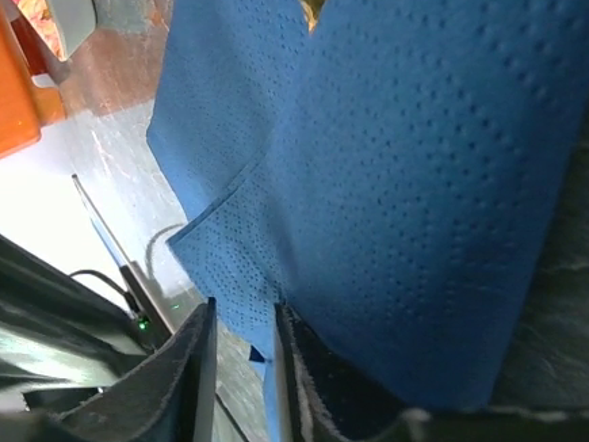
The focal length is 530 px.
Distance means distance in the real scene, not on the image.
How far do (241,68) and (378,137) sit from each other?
4.8 centimetres

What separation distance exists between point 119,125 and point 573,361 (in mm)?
235

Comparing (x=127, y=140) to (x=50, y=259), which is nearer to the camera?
(x=127, y=140)

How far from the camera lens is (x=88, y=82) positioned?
0.921 ft

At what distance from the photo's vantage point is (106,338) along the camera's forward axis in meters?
0.126

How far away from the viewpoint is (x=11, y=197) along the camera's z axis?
69.5 centimetres

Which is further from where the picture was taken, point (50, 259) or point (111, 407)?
point (50, 259)

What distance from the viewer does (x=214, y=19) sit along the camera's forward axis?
108 mm

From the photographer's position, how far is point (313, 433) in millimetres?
77

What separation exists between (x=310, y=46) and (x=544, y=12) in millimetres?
35

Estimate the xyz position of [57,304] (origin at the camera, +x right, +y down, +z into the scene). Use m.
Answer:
(-0.058, 0.020, 0.124)

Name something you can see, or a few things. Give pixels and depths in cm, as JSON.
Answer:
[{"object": "folded napkin", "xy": [444, 160], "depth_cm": 6.4}]

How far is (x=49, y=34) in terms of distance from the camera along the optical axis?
0.221m

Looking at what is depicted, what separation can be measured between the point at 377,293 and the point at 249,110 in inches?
1.98

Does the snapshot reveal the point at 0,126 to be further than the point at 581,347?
Yes

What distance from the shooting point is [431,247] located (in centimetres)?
7.3

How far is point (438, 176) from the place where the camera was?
66mm

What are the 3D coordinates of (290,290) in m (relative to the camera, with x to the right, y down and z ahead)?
(-0.001, 0.017, 0.129)
